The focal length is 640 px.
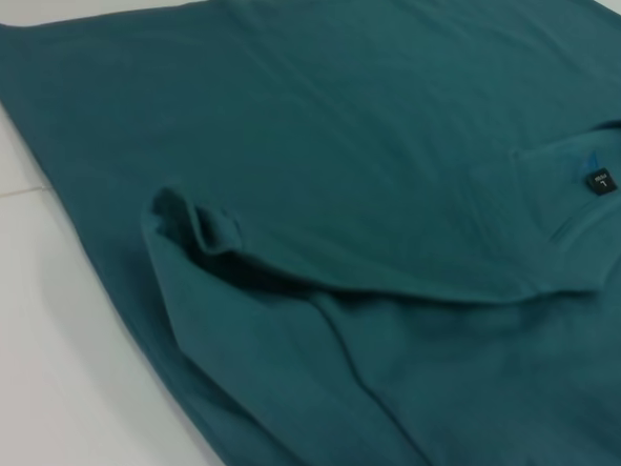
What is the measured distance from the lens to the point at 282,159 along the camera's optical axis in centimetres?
35.6

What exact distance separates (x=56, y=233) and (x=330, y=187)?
0.14 metres

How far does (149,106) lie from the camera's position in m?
0.38

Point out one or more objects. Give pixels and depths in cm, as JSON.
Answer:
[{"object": "label", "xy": [599, 181], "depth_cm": 38.0}, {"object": "shirt", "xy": [342, 191], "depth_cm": 34.2}]

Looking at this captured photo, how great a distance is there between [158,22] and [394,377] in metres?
0.32

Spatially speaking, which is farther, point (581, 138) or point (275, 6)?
point (275, 6)

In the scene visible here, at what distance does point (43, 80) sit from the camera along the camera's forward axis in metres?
0.38

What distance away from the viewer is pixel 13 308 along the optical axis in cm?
26.1

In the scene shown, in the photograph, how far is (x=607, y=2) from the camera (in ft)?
1.98

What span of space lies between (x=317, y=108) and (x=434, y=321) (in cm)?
17.2

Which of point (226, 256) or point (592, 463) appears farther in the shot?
point (226, 256)

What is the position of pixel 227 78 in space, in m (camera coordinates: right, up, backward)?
(-0.053, 0.099, -0.411)

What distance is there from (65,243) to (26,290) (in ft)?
0.10

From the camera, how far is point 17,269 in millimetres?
276

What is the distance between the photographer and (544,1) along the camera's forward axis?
1.874 ft

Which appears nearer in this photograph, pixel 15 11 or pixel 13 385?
pixel 13 385

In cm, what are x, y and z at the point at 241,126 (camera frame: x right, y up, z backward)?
(-4.1, 6.2, -37.4)

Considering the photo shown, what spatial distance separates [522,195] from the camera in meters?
0.36
